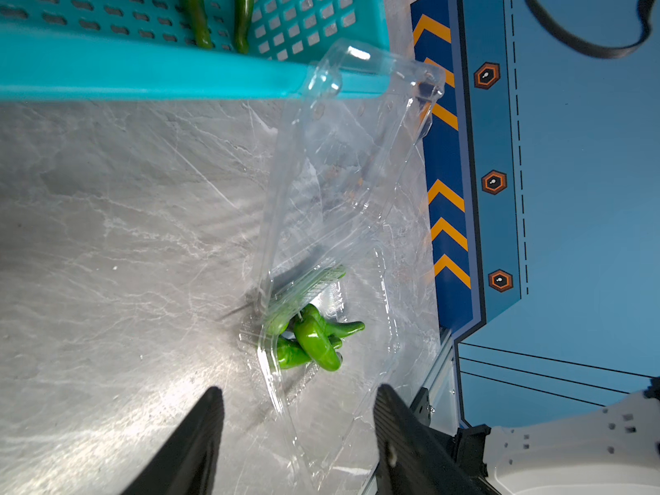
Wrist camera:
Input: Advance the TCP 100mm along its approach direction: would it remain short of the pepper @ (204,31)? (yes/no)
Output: yes
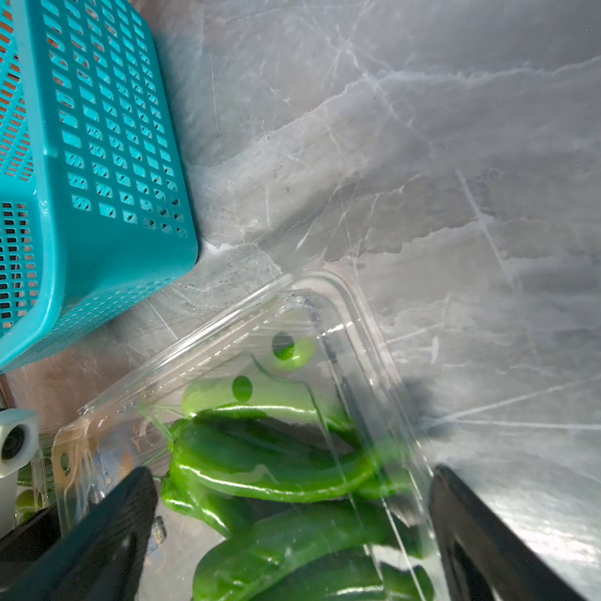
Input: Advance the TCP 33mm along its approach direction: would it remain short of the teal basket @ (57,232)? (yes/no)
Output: yes
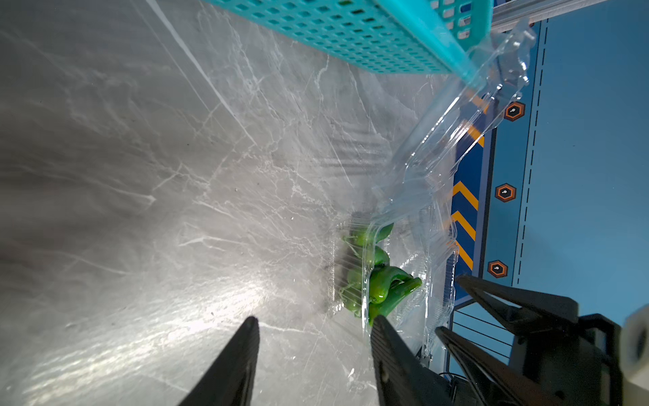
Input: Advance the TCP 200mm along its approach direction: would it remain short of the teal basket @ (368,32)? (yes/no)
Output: no
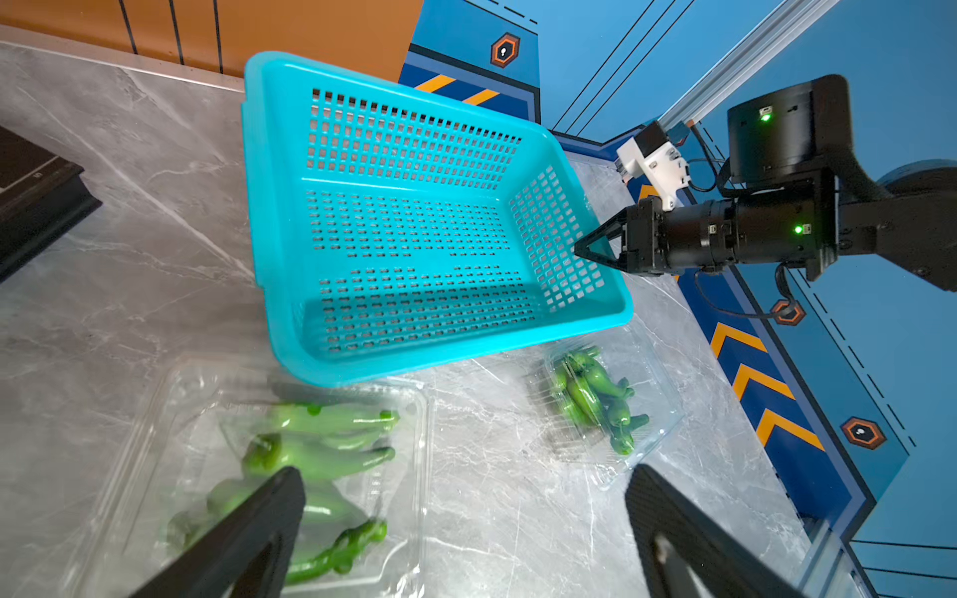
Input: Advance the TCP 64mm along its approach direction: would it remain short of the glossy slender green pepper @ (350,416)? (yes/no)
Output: yes
